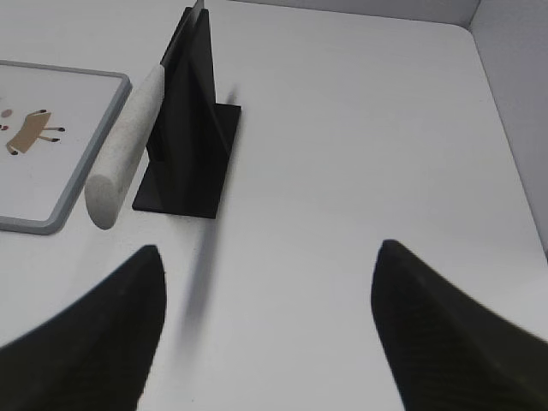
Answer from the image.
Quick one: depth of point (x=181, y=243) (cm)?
Estimated at 37.5 cm.
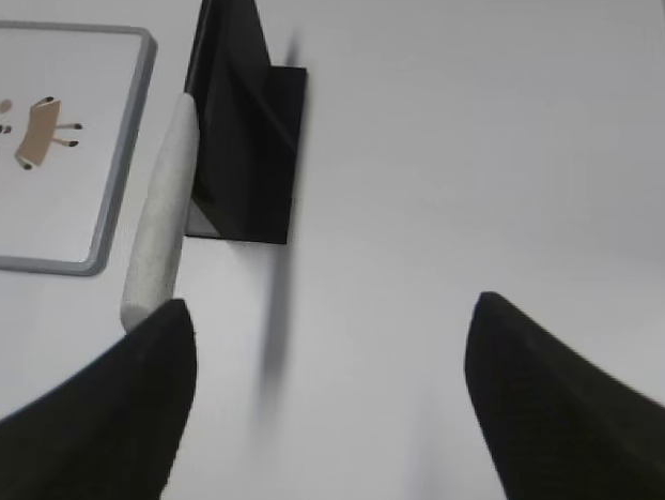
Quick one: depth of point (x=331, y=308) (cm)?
Estimated at 38.0 cm.
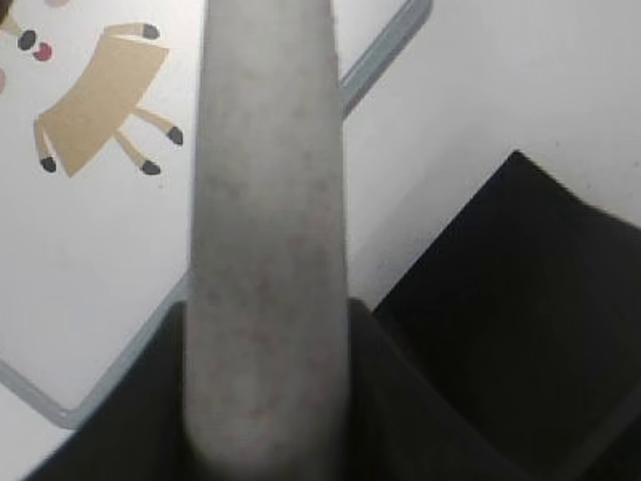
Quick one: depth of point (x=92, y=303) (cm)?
Estimated at 29.8 cm.
